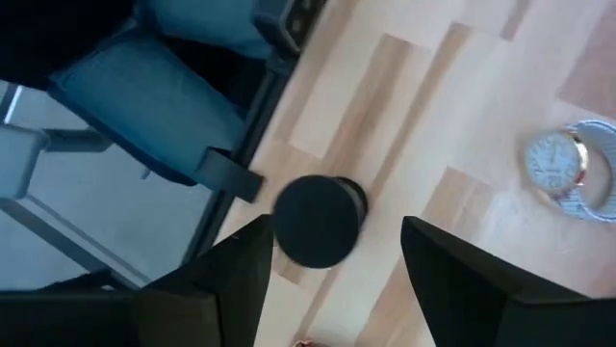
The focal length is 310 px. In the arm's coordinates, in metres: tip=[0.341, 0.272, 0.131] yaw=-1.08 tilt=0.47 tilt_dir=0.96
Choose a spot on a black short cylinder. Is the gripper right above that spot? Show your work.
Black short cylinder: pixel (318, 221)
Where the gripper would land: (350, 220)
Error right in the image ≈ -0.015 m
Error up in the image ≈ 0.000 m
Image right, in the arm's axes = (cos(yaw), sin(yaw)) = (cos(-1.08), sin(-1.08)) = (0.471, -0.882)
Image up, in the arm's axes = (-sin(yaw), cos(yaw)) = (0.882, 0.471)
Move = error right · image right + error up · image up = -0.015 · (0.471, -0.882) + 0.000 · (0.882, 0.471) = (-0.007, 0.013) m
New position = tip + move = (0.341, 0.272) + (-0.007, 0.013) = (0.334, 0.285) m
Length of the move = √((-0.007)² + 0.013²) = 0.015 m
Lined up (within 0.02 m)? 0.015 < 0.02, so yes
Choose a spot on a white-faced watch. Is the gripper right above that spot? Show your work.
White-faced watch: pixel (560, 161)
Where the gripper would land: (350, 220)
Error right in the image ≈ 0.123 m
Error up in the image ≈ 0.032 m
Image right, in the arm's axes = (cos(yaw), sin(yaw)) = (cos(-1.08), sin(-1.08)) = (0.471, -0.882)
Image up, in the arm's axes = (-sin(yaw), cos(yaw)) = (0.882, 0.471)
Move = error right · image right + error up · image up = 0.123 · (0.471, -0.882) + 0.032 · (0.882, 0.471) = (0.086, -0.093) m
New position = tip + move = (0.341, 0.272) + (0.086, -0.093) = (0.427, 0.179) m
Length of the move = √(0.086² + (-0.093)²) = 0.127 m
Lined up (within 0.02 m)? 0.127 ≥ 0.02, so no
